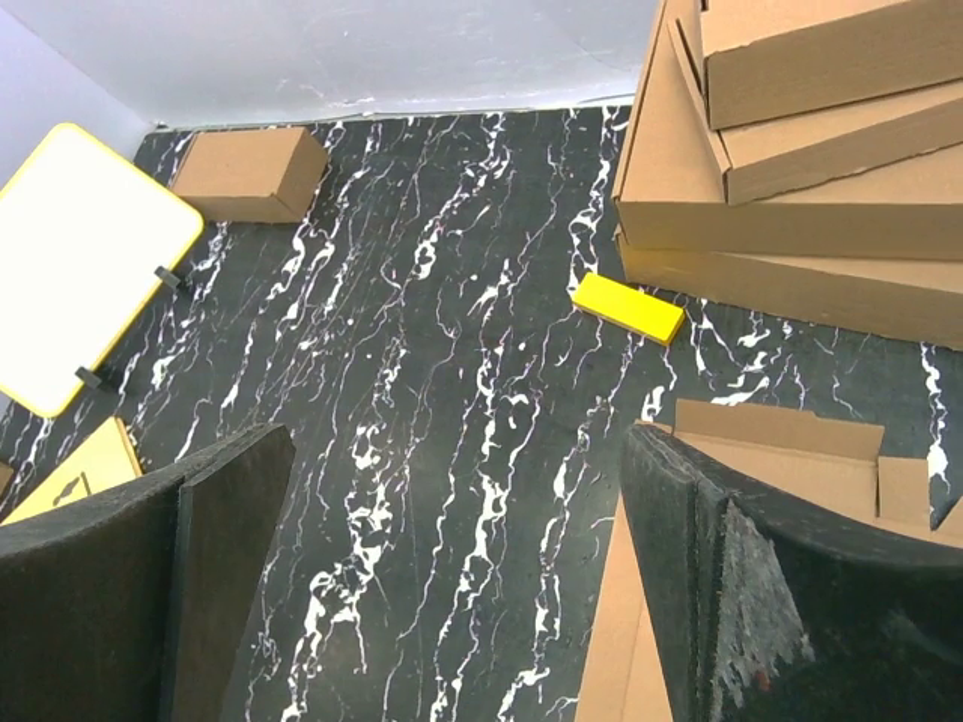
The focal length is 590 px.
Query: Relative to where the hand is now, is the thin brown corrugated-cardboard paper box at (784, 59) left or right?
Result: Right.
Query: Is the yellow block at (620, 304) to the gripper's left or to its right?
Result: Hmm, right.
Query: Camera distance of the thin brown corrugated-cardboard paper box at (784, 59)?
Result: Looks like 28.8 centimetres.
